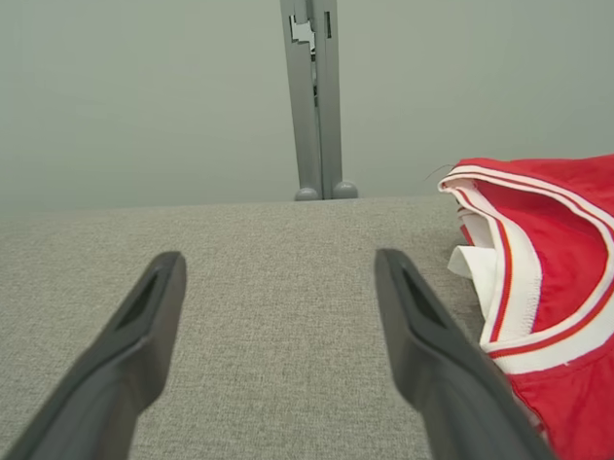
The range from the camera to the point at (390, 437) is 22 cm.
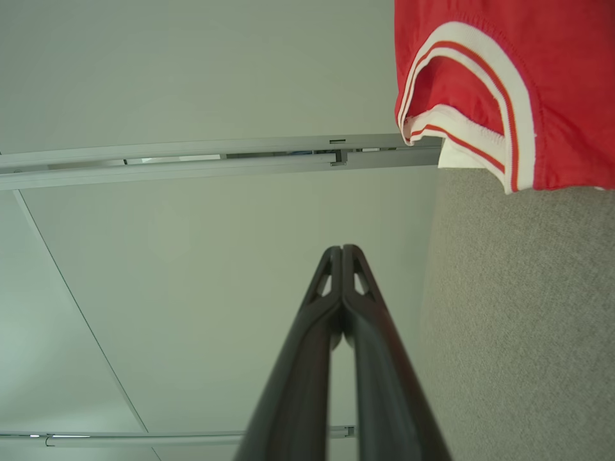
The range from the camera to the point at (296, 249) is 71 cm.
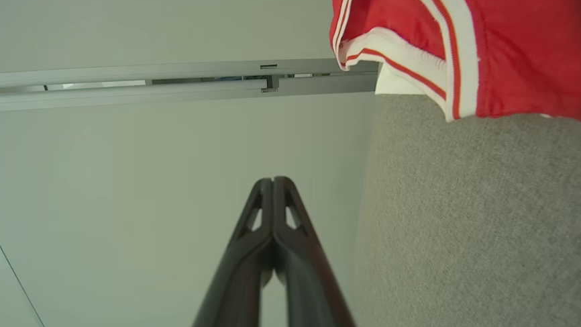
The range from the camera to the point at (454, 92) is 15 cm.
